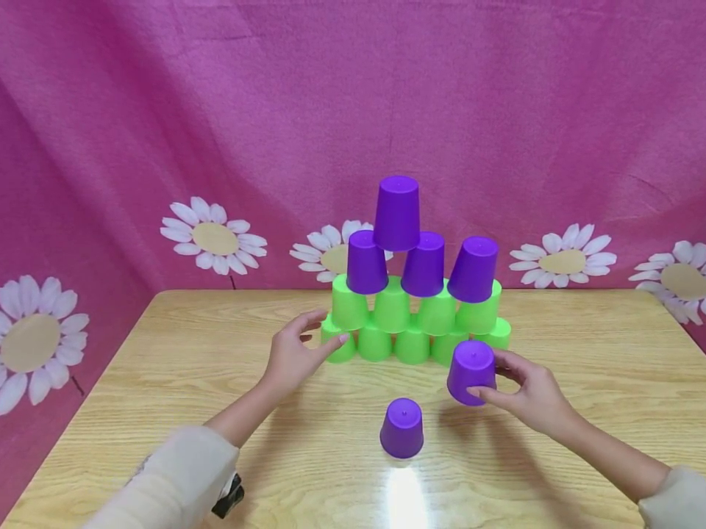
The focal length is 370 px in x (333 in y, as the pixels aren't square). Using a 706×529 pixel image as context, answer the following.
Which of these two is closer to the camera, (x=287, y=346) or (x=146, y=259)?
(x=287, y=346)

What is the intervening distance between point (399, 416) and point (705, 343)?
1.775ft

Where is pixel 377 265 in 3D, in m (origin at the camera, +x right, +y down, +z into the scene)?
(0.032, 0.001, 0.477)

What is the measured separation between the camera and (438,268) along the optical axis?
1.576ft

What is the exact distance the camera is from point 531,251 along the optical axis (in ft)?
2.089

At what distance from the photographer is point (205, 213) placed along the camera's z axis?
622mm

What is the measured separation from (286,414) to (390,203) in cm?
36.9

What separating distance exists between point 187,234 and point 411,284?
0.411 meters

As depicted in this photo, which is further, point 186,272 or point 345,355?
point 186,272

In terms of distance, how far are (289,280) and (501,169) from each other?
1.440ft

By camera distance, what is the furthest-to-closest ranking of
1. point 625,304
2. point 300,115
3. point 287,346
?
point 625,304
point 300,115
point 287,346

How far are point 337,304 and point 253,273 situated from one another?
254mm

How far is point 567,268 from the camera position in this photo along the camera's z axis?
0.659 meters

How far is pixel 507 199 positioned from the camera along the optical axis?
56.2cm

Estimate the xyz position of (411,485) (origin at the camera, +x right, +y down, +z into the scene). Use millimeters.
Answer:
(75, 310, 462)

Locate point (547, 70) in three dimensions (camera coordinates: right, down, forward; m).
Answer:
(0.225, -0.249, 0.416)

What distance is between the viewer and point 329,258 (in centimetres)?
65.7

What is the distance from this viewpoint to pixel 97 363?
0.595m

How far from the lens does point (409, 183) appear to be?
412mm

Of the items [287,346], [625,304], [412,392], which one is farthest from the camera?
[625,304]

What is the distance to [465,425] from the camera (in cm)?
51.5

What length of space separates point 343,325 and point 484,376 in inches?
8.72

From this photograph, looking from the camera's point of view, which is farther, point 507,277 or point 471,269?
point 507,277
